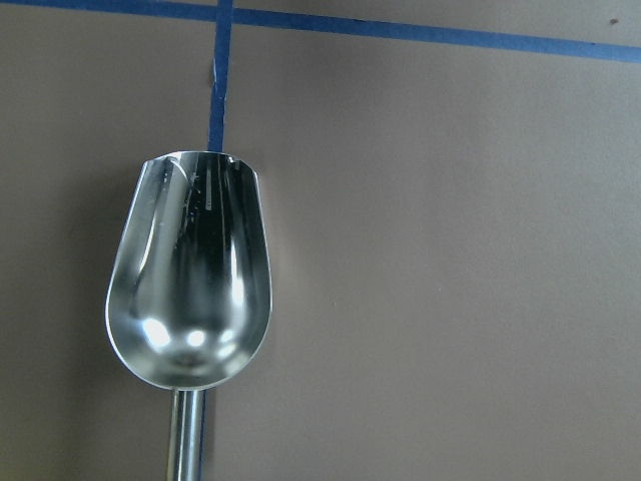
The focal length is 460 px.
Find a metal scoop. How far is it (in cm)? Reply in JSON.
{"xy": [191, 291], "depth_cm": 28.9}
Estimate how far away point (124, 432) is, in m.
0.33
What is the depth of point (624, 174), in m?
0.33
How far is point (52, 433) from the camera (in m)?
0.33
